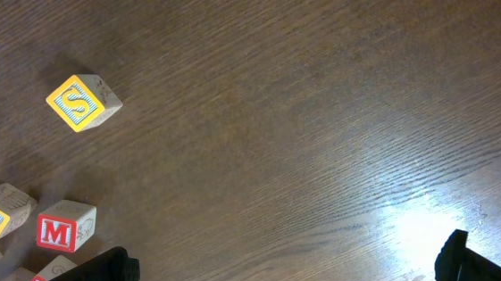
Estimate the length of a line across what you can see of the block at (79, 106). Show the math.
Physical size ≈ 4.1 cm
Endpoints: (64, 120), (106, 83)
Size in the image = √((106 − 64)² + (120 − 83)²) = 56 px
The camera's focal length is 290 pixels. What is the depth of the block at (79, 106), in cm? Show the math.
Distance from the camera = focal length × physical size ÷ size in the image = 290 × 4.1 ÷ 56 = 21.2 cm
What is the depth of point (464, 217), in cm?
28.2
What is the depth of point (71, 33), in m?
0.220
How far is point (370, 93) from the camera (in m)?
0.244
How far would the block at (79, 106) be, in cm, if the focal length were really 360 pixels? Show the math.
Distance from the camera = focal length × physical size ÷ size in the image = 360 × 4.1 ÷ 56 = 26.4 cm
